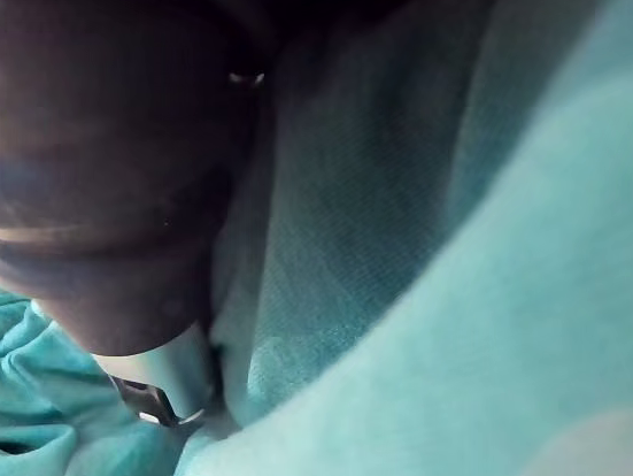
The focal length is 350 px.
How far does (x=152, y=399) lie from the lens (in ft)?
0.251

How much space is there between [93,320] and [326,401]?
0.149ft

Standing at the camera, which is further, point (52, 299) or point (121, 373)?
point (121, 373)

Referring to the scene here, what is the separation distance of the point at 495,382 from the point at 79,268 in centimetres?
6.2

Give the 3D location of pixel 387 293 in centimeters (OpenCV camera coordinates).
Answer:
(1.0, 0.8, 5.1)

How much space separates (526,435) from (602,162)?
2.4 cm

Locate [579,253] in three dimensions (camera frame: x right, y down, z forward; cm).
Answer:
(2.2, 0.1, 3.1)

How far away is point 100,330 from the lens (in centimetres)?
6.2

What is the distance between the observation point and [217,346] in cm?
7.9

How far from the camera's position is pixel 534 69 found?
37 millimetres

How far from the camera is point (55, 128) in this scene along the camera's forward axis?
42mm

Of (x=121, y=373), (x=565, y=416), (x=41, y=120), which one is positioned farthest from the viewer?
(x=121, y=373)

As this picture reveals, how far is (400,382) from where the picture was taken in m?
0.037

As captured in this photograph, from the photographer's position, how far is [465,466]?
32 mm

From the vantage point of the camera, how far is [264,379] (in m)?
0.063

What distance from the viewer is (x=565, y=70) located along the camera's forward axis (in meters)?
0.035

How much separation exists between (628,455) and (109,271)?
0.223ft

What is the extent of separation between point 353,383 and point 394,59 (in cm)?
4.2

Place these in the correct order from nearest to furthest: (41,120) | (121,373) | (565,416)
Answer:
(565,416) < (41,120) < (121,373)

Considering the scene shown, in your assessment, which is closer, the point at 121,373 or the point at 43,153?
the point at 43,153

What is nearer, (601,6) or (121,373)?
(601,6)

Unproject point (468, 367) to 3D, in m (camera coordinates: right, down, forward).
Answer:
(0.014, 0.012, 0.034)

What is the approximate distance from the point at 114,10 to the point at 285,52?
0.081 ft
